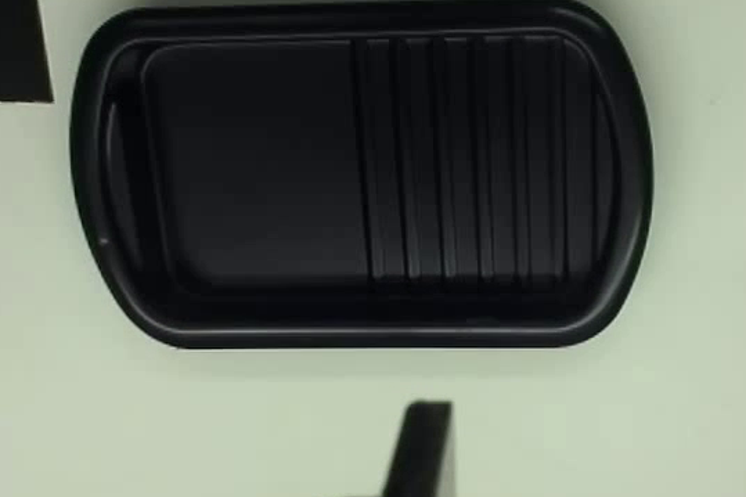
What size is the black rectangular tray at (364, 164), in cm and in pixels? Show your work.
Actual span ≈ 25.7 cm
Opposite edges: (74, 174), (651, 171)
Apparent span = √((651 − 74)² + (174 − 171)²) = 577 px
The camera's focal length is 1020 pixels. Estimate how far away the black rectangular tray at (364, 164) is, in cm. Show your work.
Distance = focal length × actual span / apparent span = 1020 × 25.7 / 577 = 45.4 cm
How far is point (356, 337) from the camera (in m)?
0.466
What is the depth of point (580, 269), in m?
0.472
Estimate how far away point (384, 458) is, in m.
0.517
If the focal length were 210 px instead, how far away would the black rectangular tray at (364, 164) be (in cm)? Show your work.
Distance = focal length × actual span / apparent span = 210 × 25.7 / 577 = 9.4 cm
